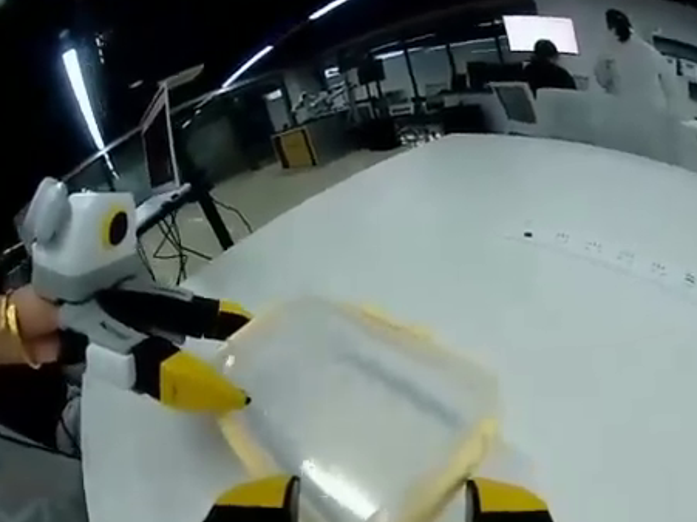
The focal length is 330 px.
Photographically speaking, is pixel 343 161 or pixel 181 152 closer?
pixel 181 152

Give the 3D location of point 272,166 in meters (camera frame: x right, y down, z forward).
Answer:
(-1.315, -1.678, 5.398)

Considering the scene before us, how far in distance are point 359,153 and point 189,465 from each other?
4.442 m

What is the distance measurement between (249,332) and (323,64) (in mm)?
5834

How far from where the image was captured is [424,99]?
385.1 cm

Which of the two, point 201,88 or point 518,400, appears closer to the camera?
point 518,400

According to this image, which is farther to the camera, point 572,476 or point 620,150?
point 620,150

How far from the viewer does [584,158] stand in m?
0.579

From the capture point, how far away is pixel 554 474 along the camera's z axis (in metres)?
0.131

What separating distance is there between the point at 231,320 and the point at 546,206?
43.8cm

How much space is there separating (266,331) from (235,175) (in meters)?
5.728

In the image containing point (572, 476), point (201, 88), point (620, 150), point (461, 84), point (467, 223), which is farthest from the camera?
point (201, 88)

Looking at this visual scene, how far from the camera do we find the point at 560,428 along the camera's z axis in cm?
15.5

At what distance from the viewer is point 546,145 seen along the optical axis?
2.302 ft

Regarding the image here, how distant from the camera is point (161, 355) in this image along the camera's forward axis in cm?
14.6

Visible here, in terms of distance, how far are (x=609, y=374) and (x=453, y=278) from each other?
0.600 ft

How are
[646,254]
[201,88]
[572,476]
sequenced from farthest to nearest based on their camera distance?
[201,88] → [646,254] → [572,476]

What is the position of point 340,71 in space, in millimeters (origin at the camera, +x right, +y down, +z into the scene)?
(-191, -3067, 4593)

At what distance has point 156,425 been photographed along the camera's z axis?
10.37 inches

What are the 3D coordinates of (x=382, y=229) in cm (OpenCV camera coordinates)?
(4.9, -4.7, 47.2)

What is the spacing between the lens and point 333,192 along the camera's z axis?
0.716m

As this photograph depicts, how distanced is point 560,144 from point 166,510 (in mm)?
1034

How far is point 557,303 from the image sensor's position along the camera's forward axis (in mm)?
249
